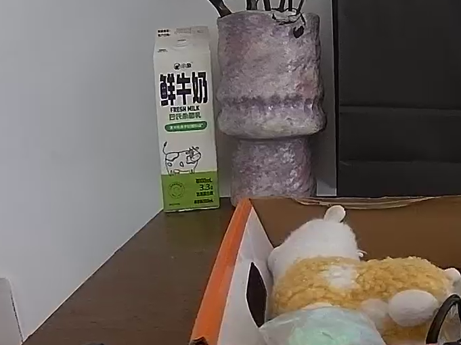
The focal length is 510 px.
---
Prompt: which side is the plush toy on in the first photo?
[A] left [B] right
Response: [B]

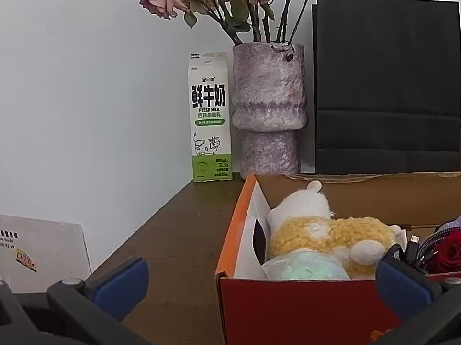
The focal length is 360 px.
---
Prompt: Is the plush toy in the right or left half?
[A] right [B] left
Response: [A]

